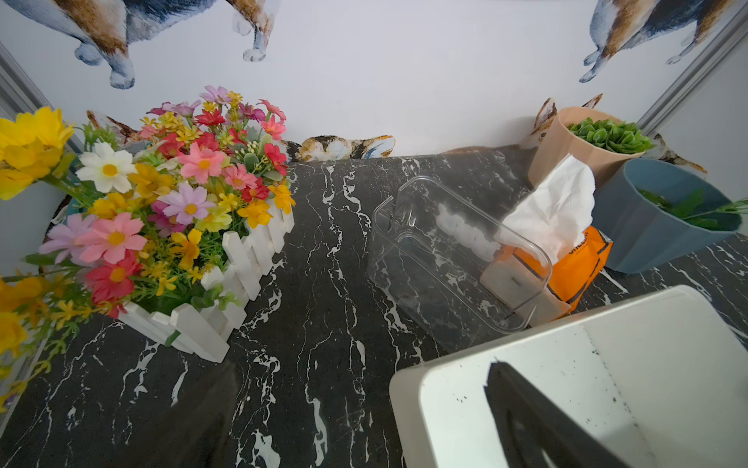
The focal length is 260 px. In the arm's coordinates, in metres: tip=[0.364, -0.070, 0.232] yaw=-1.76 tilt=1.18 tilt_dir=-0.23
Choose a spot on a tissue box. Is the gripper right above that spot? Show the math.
Tissue box: pixel (577, 268)
Going straight down, the gripper lands at: (343, 433)
Error right in the picture ~ 0.276 m
Error up in the picture ~ 0.148 m
Picture right, in the arm's axes = (cos(yaw), sin(yaw)) = (cos(-1.76), sin(-1.76)) = (-0.188, -0.982)
Picture up, in the arm's axes = (-sin(yaw), cos(yaw)) = (0.982, -0.188)
Move = error right * picture right + error up * picture up = 0.276 * (-0.188, -0.982) + 0.148 * (0.982, -0.188) = (0.093, -0.299) m
New position = tip + move = (0.364, -0.070) + (0.093, -0.299) = (0.457, -0.369) m
Length of the move = sqrt(0.093**2 + (-0.299)**2) = 0.313 m
Lined up (within 0.02 m)? 0.313 >= 0.02, so no
